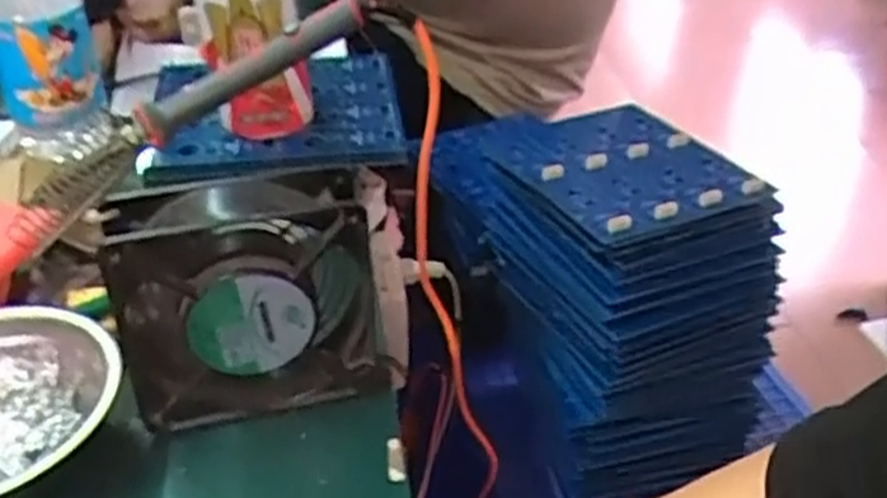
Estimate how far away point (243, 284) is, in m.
0.418
